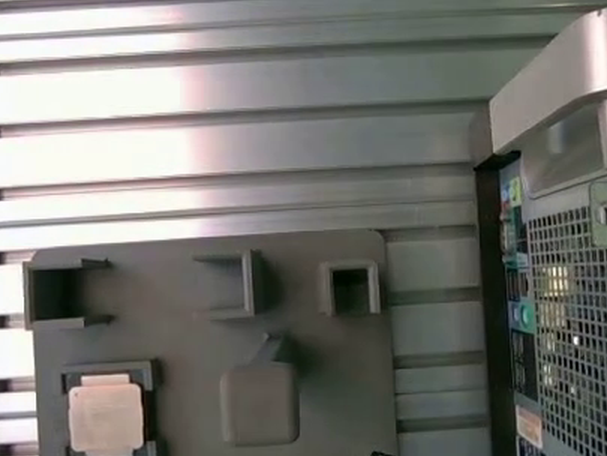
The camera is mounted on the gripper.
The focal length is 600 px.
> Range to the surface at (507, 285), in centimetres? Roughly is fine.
approx. 35 cm
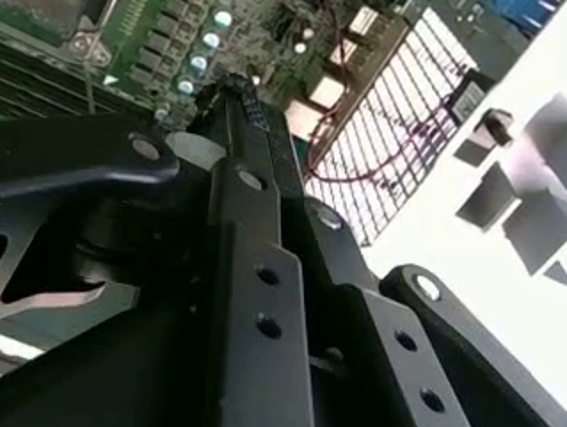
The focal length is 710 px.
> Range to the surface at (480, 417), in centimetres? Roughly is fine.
approx. 11 cm
